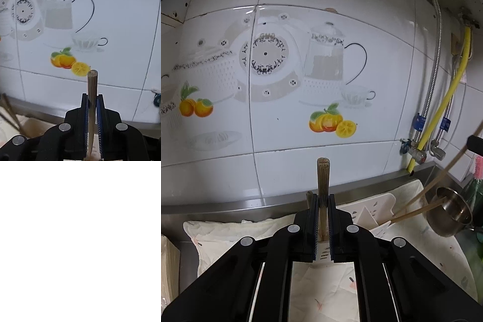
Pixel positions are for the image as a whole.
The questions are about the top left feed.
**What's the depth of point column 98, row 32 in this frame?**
Looks like 11.8 inches.

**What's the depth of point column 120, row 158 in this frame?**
Looks like 2.8 inches.

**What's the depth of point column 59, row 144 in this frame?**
Looks like 2.8 inches.

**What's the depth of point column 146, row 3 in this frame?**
Looks like 9.6 inches.

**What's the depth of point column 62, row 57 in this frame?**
Looks like 13.7 inches.

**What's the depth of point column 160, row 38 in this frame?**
Looks like 10.7 inches.

